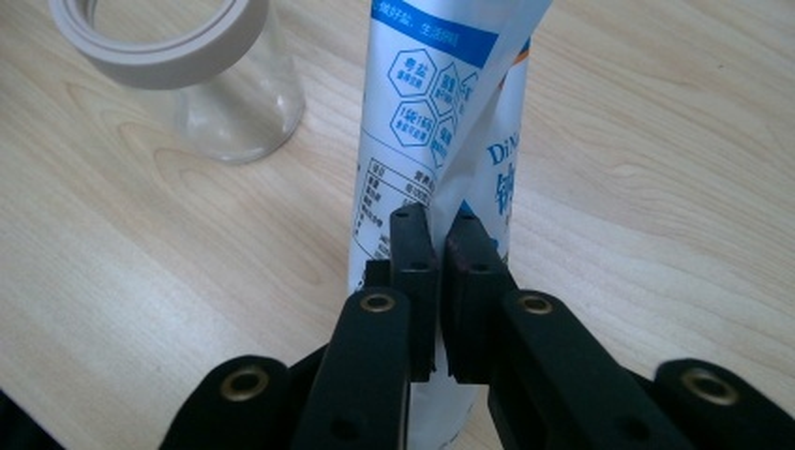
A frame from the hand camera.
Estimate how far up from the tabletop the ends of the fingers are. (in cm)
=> 10.7 cm
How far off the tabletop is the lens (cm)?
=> 21.7 cm
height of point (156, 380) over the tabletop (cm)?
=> 0.0 cm
